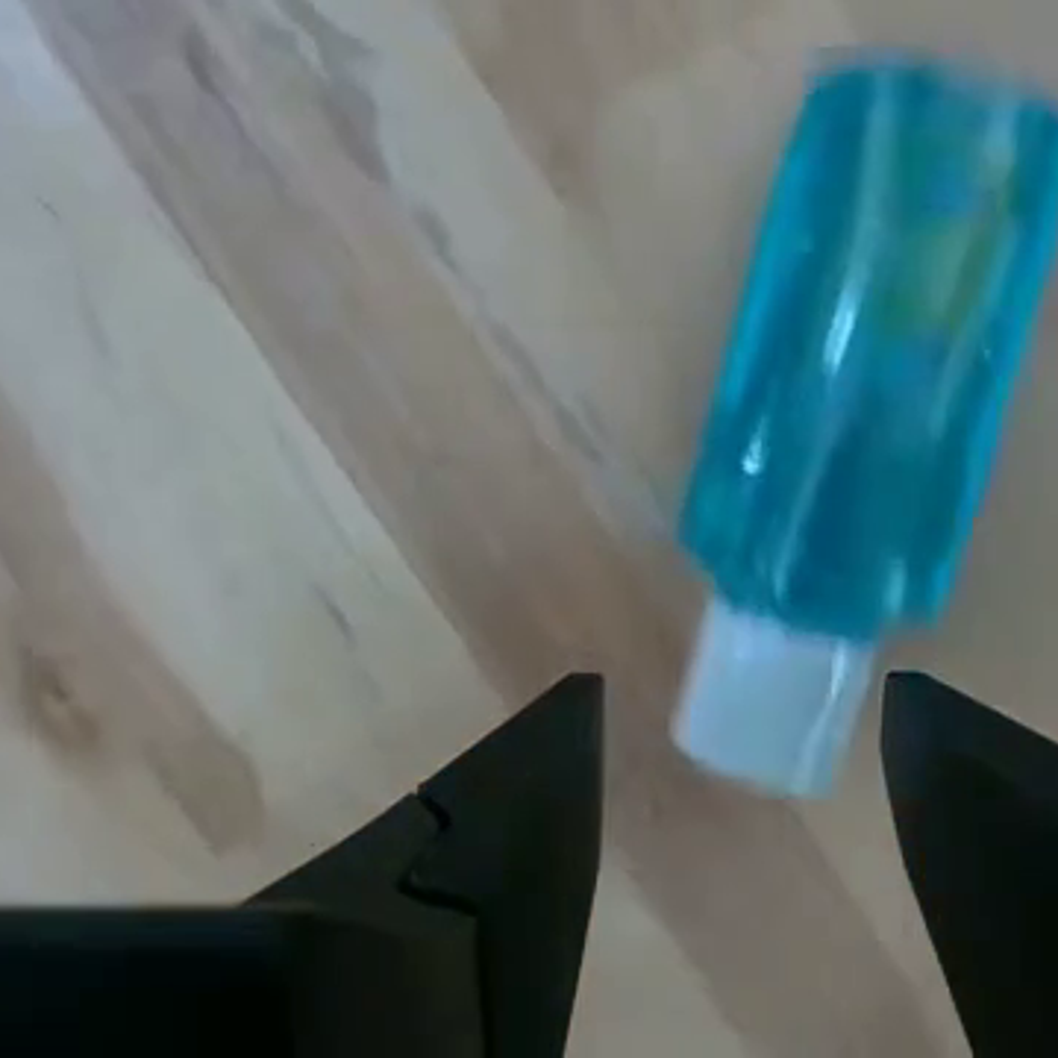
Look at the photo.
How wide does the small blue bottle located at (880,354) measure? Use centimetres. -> 3.6 cm.
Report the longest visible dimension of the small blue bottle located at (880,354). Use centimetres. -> 9.1 cm.
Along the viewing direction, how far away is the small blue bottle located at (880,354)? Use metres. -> 0.113 m.
